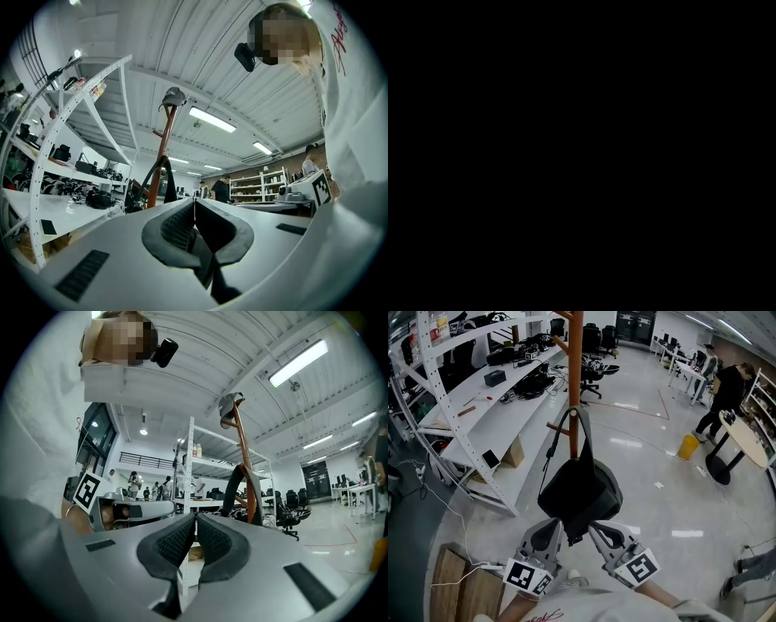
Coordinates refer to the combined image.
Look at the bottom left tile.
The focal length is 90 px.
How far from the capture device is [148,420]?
4189mm

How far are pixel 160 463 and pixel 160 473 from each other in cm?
75.5

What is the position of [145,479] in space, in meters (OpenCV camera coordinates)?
(-3.453, 0.861, 5.773)

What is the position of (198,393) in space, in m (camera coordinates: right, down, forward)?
(0.058, -1.430, 1.511)

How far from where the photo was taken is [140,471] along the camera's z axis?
577.0 centimetres

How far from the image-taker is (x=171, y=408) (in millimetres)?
1739

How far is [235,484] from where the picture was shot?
322mm

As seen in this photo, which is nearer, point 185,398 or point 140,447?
point 185,398

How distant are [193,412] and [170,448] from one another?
4.921m

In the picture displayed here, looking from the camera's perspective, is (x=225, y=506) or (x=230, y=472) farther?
(x=230, y=472)

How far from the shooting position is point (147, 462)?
6.061 metres

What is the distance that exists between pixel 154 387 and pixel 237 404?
1.713 metres

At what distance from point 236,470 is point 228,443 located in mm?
1116

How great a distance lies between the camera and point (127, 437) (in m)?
5.530

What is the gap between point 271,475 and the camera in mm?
1704

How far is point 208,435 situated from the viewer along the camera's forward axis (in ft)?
3.809

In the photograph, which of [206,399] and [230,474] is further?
[206,399]
